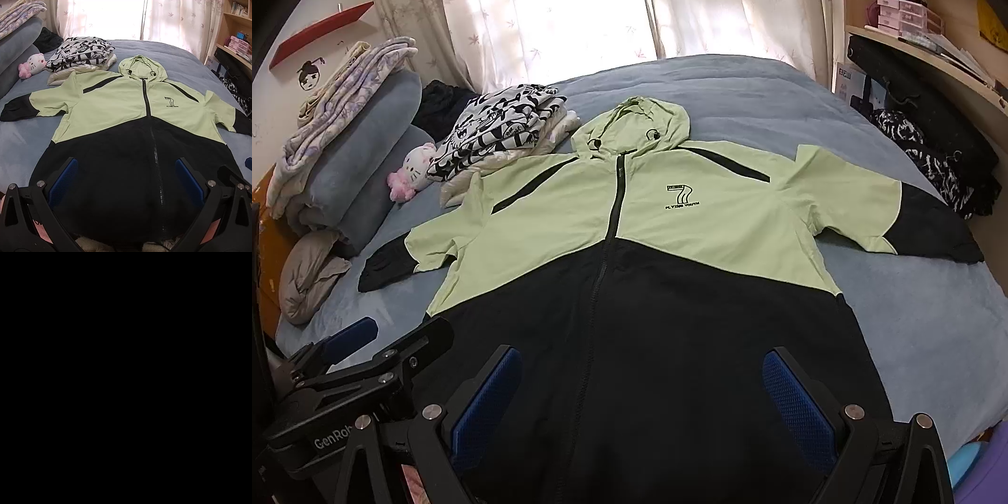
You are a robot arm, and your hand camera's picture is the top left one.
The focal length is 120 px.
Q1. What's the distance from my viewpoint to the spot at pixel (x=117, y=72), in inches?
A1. Roughly 24.7 inches.

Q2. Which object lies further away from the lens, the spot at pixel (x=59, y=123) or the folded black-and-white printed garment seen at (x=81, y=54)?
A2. The folded black-and-white printed garment seen at (x=81, y=54), I'd say.

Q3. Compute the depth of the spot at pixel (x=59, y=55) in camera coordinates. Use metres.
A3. About 0.495 metres from the camera.

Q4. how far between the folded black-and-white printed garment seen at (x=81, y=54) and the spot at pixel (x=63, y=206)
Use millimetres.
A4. Roughly 612 millimetres in a straight line.

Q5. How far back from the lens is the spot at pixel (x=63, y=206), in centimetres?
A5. Close to 19.8 centimetres.

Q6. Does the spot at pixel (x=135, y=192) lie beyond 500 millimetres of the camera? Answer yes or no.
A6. no

